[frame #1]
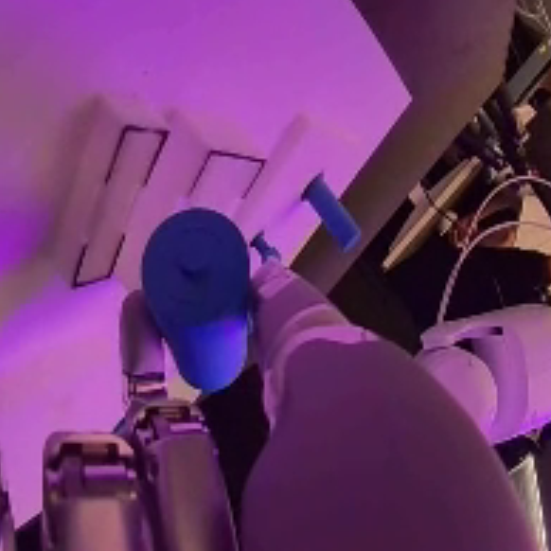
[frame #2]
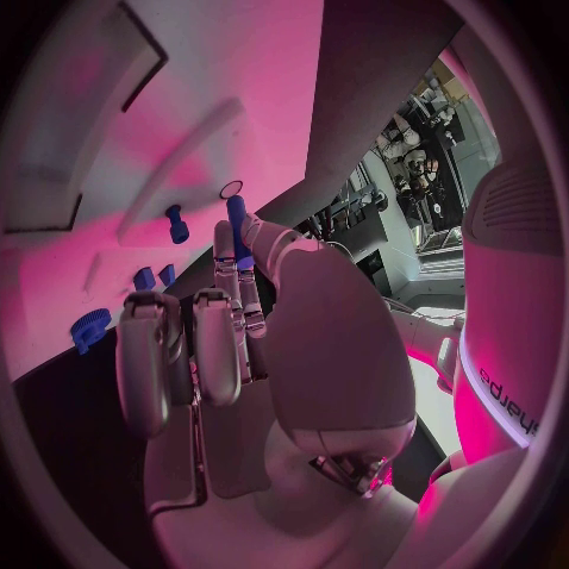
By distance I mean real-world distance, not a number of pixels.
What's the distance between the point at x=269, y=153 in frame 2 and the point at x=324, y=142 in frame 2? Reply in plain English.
A straight line from the point at x=269, y=153 in frame 2 to the point at x=324, y=142 in frame 2 would be 9.0 cm long.
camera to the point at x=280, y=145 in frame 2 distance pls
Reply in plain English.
From where the picture was taken, the point at x=280, y=145 in frame 2 is about 11.8 cm away.
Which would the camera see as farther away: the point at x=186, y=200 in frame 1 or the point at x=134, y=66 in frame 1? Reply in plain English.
Comparing how far the point at x=186, y=200 in frame 1 and the point at x=134, y=66 in frame 1 are from the camera, the farther is the point at x=186, y=200 in frame 1.
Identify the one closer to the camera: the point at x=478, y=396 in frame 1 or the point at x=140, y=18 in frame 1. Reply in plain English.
Of the point at x=478, y=396 in frame 1 and the point at x=140, y=18 in frame 1, the camera is closer to the point at x=140, y=18 in frame 1.
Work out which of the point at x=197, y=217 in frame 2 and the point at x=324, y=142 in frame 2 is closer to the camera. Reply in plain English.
The nearer to the camera, of the point at x=197, y=217 in frame 2 and the point at x=324, y=142 in frame 2, is the point at x=197, y=217 in frame 2.
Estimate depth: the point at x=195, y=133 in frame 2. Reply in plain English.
In camera coordinates, the point at x=195, y=133 in frame 2 has a depth of 6.1 cm.
